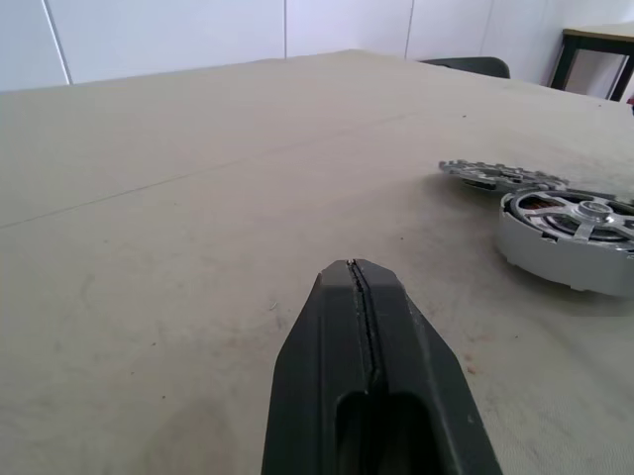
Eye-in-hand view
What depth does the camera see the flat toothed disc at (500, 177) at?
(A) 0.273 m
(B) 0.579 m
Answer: A
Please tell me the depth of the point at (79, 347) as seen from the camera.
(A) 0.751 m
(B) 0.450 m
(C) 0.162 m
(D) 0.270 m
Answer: C
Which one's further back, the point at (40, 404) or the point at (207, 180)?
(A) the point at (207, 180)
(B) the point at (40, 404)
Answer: A
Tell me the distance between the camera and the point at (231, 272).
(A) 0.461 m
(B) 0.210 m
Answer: B
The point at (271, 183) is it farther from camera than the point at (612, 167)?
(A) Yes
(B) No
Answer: B
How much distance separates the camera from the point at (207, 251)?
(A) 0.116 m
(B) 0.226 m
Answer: B
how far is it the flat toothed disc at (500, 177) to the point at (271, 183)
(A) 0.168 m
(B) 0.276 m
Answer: A
